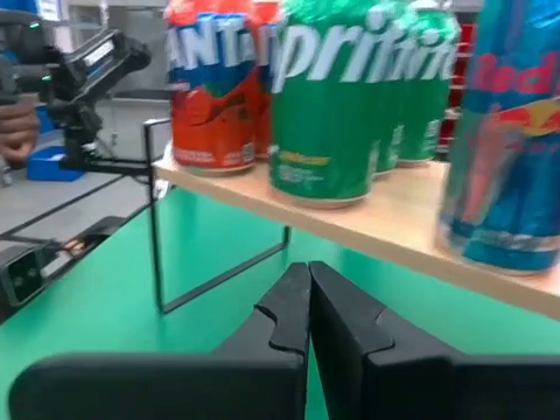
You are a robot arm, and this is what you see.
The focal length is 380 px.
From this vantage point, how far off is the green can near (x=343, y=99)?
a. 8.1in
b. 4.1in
a
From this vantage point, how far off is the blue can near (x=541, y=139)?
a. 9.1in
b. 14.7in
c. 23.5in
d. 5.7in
d
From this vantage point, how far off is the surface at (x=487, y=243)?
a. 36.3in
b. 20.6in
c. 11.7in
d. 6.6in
d
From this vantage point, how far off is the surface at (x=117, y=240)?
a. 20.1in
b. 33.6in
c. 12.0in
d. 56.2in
a
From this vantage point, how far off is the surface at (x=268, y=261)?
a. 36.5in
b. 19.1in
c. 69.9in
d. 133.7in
b
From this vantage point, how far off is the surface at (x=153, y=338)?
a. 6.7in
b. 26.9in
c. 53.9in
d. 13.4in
d
